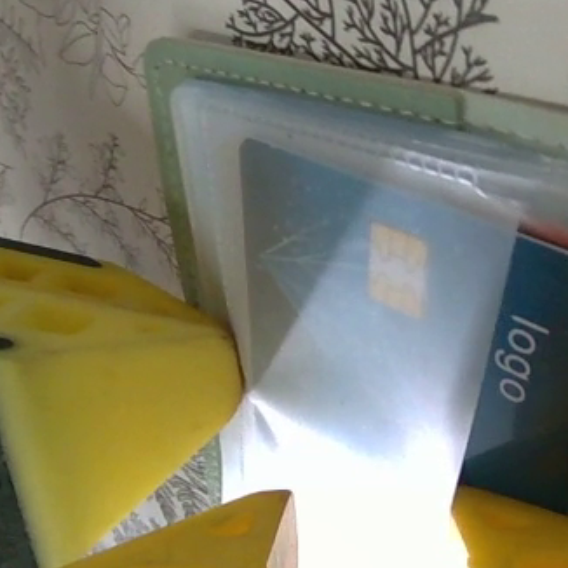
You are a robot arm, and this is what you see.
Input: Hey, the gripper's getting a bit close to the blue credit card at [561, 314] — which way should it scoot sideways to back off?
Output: left
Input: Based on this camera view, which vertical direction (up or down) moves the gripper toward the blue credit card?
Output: up
